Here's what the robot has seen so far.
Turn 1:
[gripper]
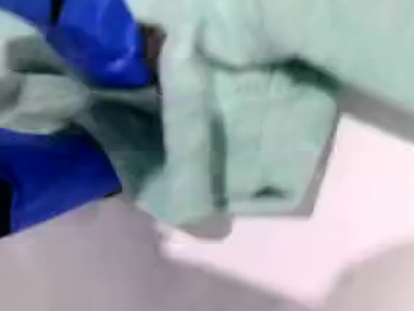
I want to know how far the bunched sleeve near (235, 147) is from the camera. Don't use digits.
nine centimetres
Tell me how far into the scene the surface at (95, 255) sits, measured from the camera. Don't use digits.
nine centimetres
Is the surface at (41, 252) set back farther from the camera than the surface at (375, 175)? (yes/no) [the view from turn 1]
yes
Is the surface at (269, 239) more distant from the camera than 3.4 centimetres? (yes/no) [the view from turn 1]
yes
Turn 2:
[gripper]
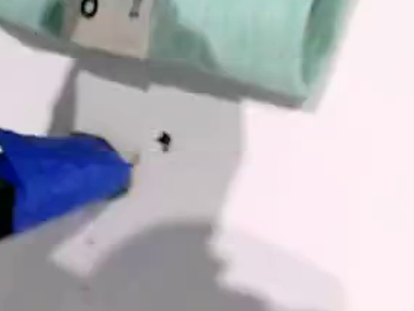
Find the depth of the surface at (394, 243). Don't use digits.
eight centimetres
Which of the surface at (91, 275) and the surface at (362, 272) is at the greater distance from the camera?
the surface at (91, 275)
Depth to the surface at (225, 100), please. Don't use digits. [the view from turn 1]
nine centimetres
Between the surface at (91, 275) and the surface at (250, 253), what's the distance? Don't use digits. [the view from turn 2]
three centimetres
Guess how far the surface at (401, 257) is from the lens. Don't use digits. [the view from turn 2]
eight centimetres
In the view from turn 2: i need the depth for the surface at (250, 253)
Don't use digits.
nine centimetres
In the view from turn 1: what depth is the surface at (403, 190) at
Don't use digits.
seven centimetres
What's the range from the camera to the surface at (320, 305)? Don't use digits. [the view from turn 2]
nine centimetres
